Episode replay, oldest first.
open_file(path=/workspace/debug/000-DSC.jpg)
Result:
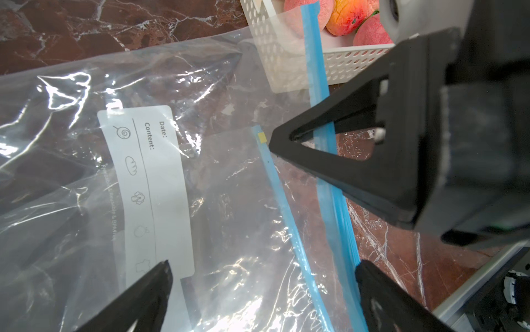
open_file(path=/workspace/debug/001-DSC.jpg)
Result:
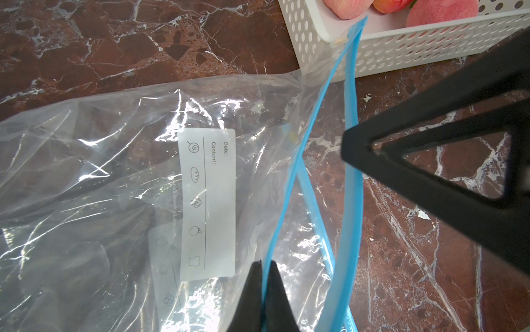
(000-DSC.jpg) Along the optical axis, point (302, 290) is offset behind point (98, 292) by 0.046 m.
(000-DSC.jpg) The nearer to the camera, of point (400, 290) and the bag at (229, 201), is point (400, 290).
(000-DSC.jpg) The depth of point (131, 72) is 0.237 m.
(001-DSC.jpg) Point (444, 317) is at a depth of 0.213 m.
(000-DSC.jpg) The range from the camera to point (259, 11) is 0.246 m.
